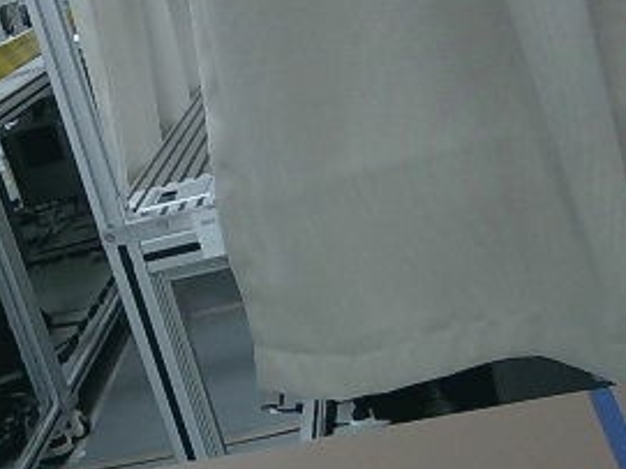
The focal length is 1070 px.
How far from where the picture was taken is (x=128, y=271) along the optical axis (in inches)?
45.57

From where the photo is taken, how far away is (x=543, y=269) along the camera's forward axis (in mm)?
1093

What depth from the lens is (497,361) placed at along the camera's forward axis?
115.6cm

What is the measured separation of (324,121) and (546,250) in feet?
0.829

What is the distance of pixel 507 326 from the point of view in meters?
1.135

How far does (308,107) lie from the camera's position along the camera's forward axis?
106.4 cm

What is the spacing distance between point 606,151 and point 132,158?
2.022 feet

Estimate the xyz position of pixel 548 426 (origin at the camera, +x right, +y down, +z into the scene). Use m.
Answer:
(0.107, 0.088, 0.501)

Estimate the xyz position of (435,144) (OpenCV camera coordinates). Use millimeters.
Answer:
(119, -88, 1072)

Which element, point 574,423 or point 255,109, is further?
point 255,109

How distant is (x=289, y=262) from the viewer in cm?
111.0

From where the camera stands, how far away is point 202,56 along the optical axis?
3.498 feet

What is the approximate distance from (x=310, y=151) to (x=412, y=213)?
0.119 metres

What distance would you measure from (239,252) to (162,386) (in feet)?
0.687

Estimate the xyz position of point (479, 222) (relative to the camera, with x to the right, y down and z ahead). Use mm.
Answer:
(165, -11, 1089)

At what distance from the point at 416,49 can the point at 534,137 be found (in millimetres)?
139

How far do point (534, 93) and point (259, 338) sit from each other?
38.2 cm

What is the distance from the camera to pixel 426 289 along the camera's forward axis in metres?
1.113

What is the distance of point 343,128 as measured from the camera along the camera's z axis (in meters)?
1.075
